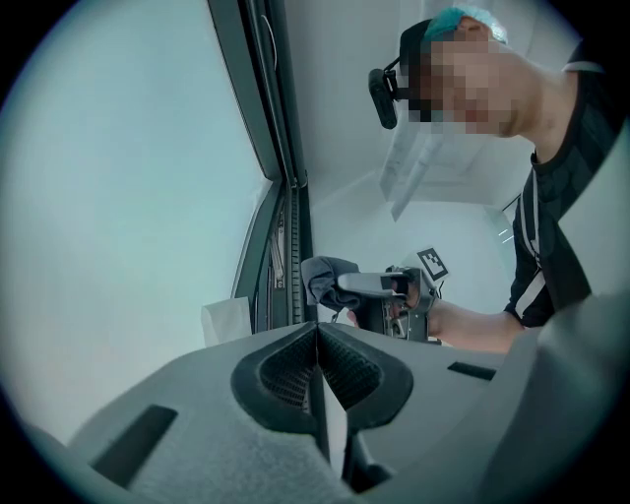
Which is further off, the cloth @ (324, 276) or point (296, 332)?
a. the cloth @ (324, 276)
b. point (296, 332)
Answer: a
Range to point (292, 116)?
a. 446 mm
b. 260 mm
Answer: b
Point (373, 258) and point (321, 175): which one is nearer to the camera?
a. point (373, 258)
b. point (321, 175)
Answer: a
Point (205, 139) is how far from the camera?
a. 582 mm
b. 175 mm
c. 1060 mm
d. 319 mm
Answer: b
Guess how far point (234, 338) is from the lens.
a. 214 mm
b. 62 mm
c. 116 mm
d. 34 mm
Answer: a
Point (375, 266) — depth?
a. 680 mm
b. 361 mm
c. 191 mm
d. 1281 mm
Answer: b
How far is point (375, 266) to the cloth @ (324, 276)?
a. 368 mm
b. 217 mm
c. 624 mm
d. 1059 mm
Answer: b
